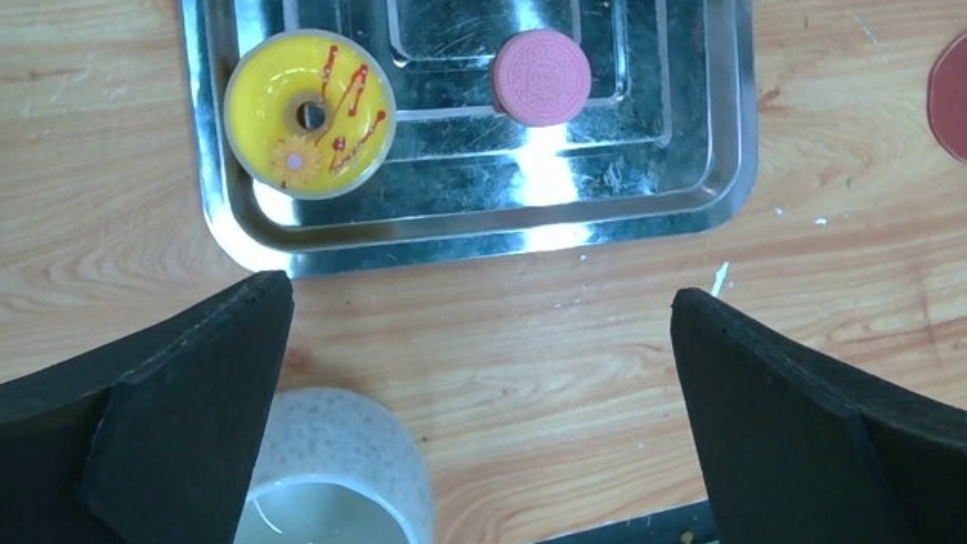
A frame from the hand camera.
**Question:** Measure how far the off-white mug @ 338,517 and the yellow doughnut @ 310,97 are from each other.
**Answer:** 7.2 inches

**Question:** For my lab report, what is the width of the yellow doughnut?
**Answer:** 2.6 inches

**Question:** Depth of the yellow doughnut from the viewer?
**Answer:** 10.4 inches

